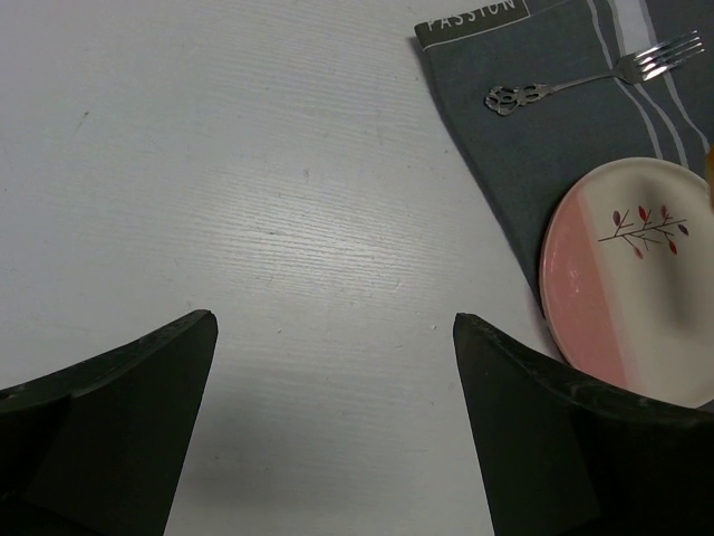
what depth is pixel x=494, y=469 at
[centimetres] 11.1 centimetres
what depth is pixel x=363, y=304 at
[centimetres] 32.0 centimetres
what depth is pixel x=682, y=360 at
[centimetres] 35.8 centimetres
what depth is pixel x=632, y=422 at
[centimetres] 5.8 centimetres
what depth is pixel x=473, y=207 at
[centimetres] 34.4 centimetres
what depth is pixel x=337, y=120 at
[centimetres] 33.1 centimetres
